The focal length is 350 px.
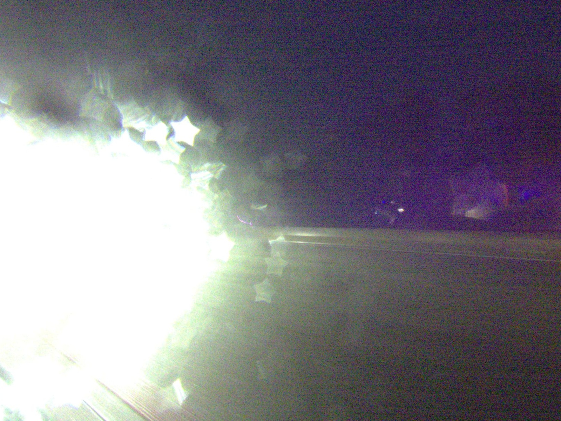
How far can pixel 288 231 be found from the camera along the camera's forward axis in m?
18.4

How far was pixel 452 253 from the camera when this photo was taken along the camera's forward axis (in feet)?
40.3

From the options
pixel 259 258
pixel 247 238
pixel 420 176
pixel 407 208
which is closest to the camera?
pixel 259 258

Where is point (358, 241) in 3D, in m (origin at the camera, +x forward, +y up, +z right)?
(15.39, -1.35, 3.44)

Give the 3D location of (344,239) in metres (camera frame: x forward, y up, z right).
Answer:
(15.98, -1.30, 2.94)

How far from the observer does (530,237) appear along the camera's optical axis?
1119 cm

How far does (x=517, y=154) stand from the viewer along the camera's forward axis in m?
45.2

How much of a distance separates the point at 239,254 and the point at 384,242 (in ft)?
19.8

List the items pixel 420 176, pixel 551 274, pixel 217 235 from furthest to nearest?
pixel 420 176 → pixel 217 235 → pixel 551 274

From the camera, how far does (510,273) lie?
8.05 metres

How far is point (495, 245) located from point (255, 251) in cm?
874

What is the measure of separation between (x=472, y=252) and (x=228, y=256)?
865 cm

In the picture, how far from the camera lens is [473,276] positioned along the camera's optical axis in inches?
309

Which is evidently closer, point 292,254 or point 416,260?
point 416,260

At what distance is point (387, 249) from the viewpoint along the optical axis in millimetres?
13756

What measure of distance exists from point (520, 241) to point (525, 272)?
12.6 feet

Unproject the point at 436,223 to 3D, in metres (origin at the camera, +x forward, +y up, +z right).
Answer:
(13.28, -0.50, 6.00)

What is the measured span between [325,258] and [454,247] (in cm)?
503

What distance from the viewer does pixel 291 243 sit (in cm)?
1794

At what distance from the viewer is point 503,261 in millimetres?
10720

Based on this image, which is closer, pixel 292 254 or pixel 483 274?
pixel 483 274

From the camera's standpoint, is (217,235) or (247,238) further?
(217,235)

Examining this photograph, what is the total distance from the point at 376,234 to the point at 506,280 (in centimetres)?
770
